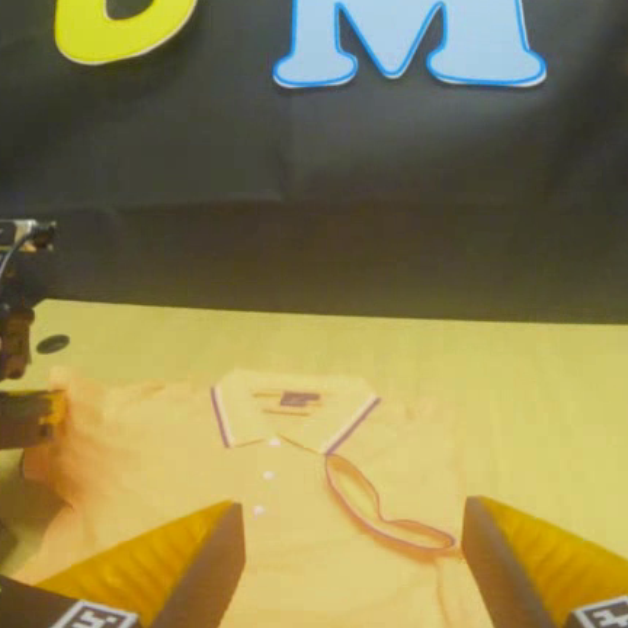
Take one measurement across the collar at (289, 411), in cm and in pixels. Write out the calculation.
Physical size ≈ 15.0 cm
Edges: (214, 407), (365, 417)
Apparent size = sqrt((365 - 214)^2 + (417 - 407)^2) = 151 px
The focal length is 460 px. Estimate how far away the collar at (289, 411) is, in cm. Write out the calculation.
Distance = focal length * physical size / apparent size = 460 * 15.0 / 151 = 45.7 cm
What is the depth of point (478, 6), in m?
0.453
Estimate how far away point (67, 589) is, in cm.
7.7
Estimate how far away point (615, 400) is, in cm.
44.9
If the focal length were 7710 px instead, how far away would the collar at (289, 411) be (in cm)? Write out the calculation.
Distance = focal length * physical size / apparent size = 7710 * 15.0 / 151 = 765.9 cm
